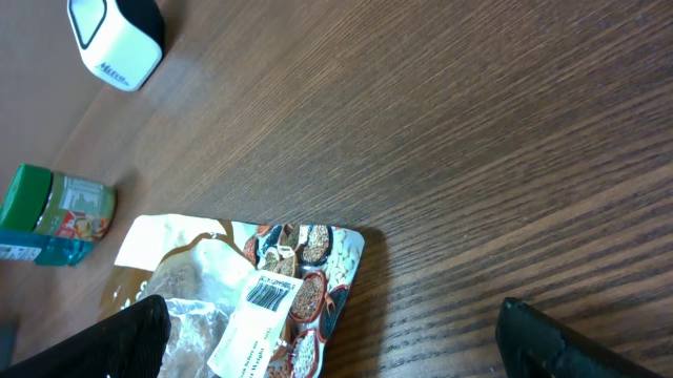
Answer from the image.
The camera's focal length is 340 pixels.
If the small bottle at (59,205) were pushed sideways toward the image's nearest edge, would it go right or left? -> Left.
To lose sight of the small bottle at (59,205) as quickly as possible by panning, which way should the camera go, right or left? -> Right.
